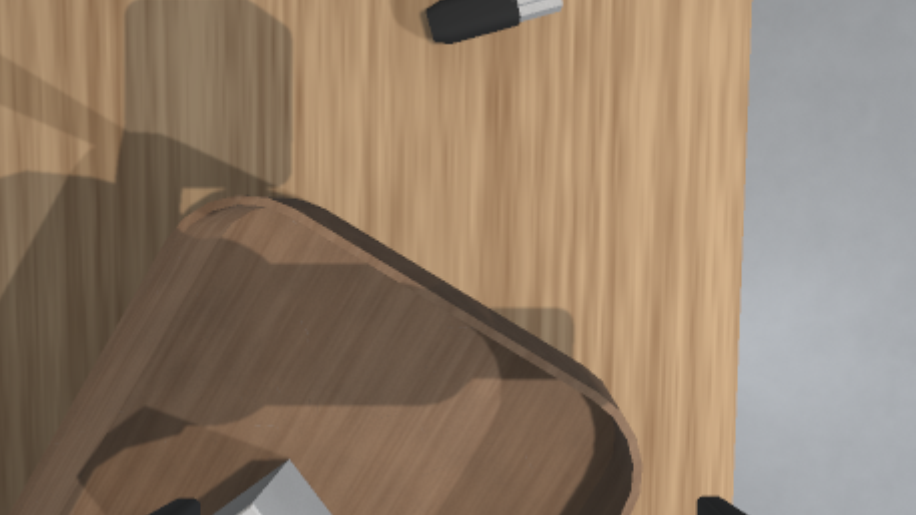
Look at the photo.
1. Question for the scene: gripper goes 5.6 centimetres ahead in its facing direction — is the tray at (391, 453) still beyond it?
Yes.
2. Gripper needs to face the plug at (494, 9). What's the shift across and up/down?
Right 1.0 centimetres, up 12.3 centimetres.
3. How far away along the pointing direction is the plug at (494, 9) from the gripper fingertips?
10.1 centimetres.
